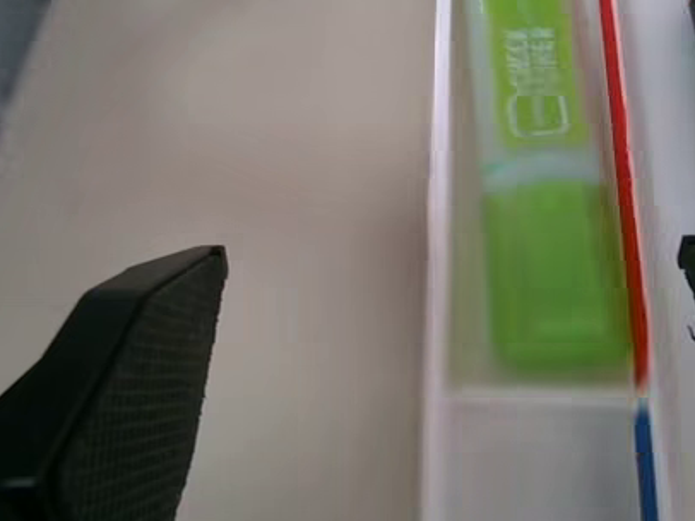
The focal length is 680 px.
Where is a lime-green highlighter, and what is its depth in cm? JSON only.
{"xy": [557, 295], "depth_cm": 13.9}
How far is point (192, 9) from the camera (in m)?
0.204
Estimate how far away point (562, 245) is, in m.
0.144
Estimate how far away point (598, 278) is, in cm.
14.1
